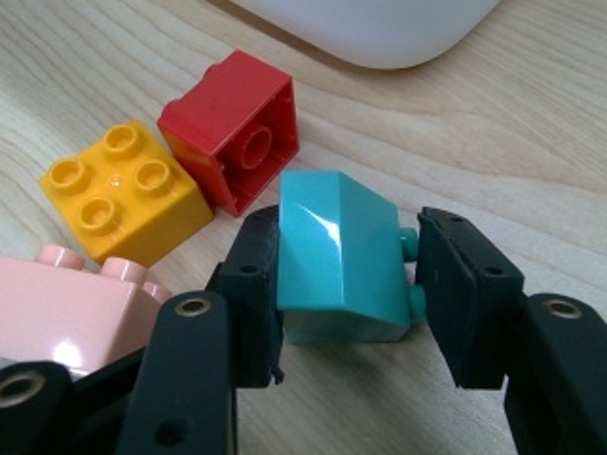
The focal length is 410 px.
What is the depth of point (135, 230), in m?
0.103
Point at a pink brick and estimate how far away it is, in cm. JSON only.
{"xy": [61, 308], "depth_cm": 8.1}
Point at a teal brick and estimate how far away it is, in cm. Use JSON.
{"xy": [342, 262], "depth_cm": 7.8}
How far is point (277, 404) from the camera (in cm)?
10.1
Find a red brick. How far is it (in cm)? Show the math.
Position in the image: (232, 127)
Edge pixels: (190, 171), (292, 80)
Apparent size = sqrt((292 - 190)^2 + (171 - 80)^2) = 137 px
Real size: about 3.6 cm
Distance = focal length * real size / apparent size = 410 * 3.6 / 137 = 10.8 cm
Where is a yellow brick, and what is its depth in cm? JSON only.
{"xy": [124, 194], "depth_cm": 10.7}
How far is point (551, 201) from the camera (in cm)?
12.4
